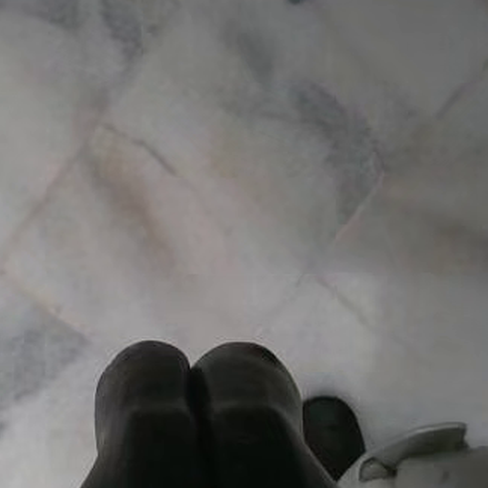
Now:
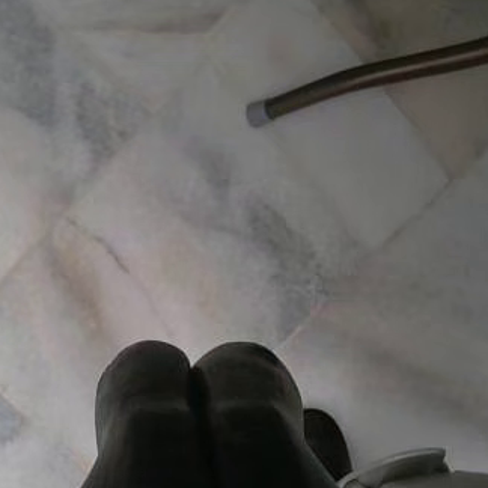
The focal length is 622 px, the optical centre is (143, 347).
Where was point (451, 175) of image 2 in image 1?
out of view
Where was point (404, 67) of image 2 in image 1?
out of view
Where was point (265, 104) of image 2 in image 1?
out of view
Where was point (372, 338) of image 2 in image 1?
[439, 210]
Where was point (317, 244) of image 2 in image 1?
[371, 119]
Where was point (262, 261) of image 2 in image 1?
[315, 144]
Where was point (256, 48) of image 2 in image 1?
out of view
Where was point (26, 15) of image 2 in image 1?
out of view
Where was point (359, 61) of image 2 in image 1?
out of view
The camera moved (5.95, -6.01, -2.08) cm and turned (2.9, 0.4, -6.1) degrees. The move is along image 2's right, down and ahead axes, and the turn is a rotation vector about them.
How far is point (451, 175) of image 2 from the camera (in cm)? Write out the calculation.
Same point in image 1: out of view, so can't triangulate
Depth: about 60.9 cm
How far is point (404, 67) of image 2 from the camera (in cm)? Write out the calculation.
Same point in image 1: out of view, so can't triangulate
Depth: about 50.7 cm
